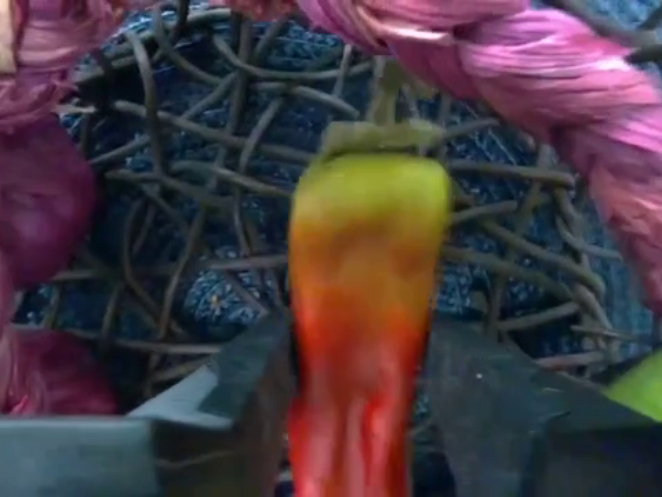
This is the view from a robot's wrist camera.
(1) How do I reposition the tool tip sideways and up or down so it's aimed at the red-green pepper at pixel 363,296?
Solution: Left by 2 millimeters and up by 15 millimeters.
